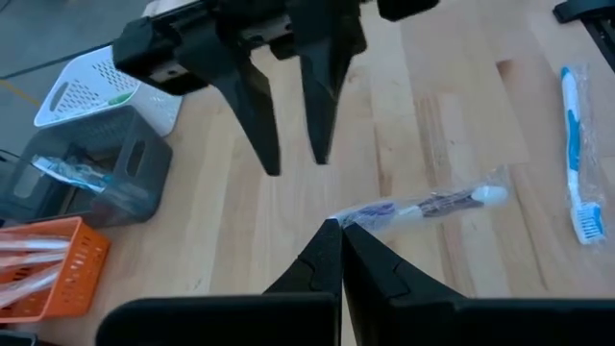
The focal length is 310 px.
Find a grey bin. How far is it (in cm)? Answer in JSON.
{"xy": [111, 138], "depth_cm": 47.0}
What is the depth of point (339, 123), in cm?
38.2
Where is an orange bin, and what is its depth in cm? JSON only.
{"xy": [64, 301], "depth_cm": 33.9}
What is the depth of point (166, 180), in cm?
43.3
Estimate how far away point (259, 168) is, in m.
0.388
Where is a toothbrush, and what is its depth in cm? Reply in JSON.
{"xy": [586, 211], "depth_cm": 24.3}
